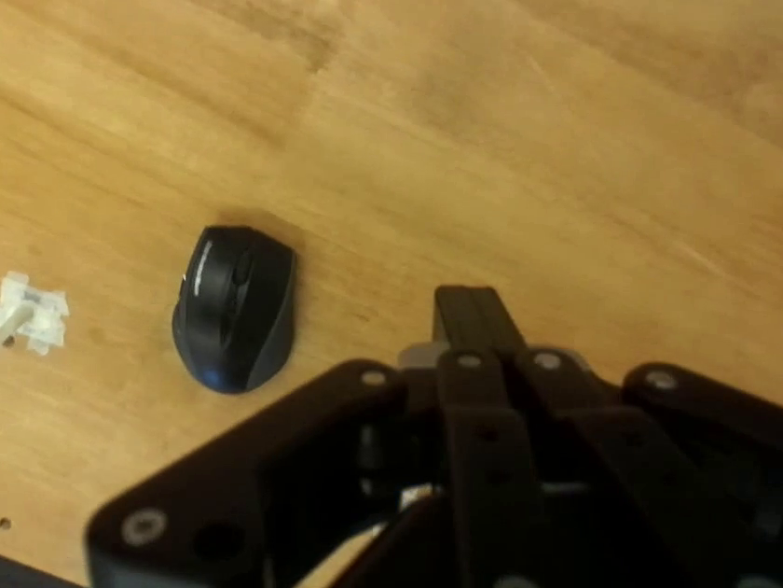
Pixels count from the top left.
The mouse — how wide is it in reality? No need to be exact.
roughly 67 millimeters

The mouse: how long? No need to be exact.
roughly 101 millimeters

